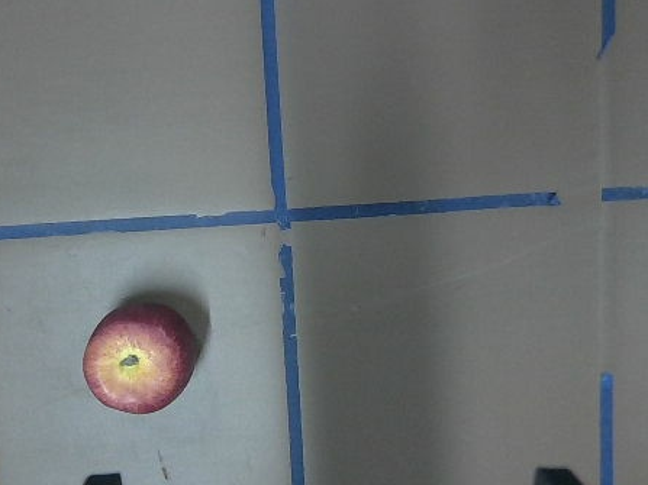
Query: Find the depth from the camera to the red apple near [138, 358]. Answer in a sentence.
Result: The range from the camera to the red apple near [138, 358] is 17.3 inches.
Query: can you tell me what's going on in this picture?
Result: it's a view looking down at a red apple with a yellowish patch around its stem end, sitting on a plain grayish surface marked off with strips of blue tape.
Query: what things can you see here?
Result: there's a red apple, several strips of blue tape on a grayish surface, and a couple of dark tips at the bottom edge that look like the gripper.
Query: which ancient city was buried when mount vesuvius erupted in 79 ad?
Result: pompeii
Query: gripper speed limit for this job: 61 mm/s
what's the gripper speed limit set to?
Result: it's set to 61 mm/s.
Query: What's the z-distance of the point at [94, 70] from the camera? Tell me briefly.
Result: The point at [94, 70] sits 18.6 inches from the camera.
